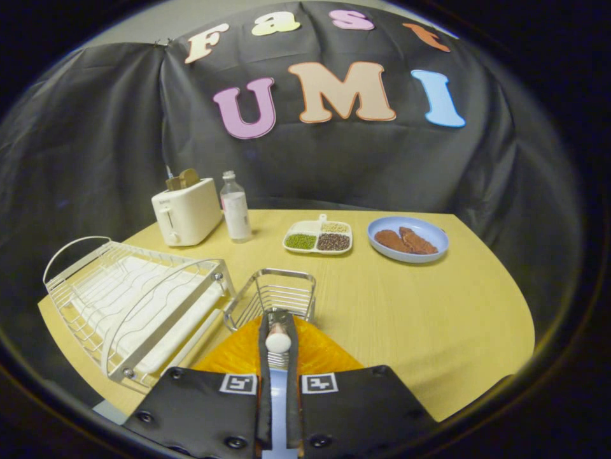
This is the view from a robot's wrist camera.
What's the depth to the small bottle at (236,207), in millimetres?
about 474 millimetres
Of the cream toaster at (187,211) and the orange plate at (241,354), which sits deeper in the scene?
the cream toaster
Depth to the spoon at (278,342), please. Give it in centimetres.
about 9.6 centimetres
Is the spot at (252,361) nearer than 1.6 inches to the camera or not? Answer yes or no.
no
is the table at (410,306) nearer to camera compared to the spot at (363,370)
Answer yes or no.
no
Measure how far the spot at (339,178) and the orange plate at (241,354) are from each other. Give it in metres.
about 0.758 metres
